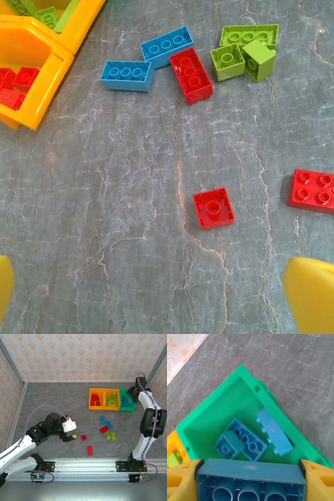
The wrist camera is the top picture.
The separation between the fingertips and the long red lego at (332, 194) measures 21.5 centimeters.
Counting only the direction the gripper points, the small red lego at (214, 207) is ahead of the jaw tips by 14.8 centimeters.
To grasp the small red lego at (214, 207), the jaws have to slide right.
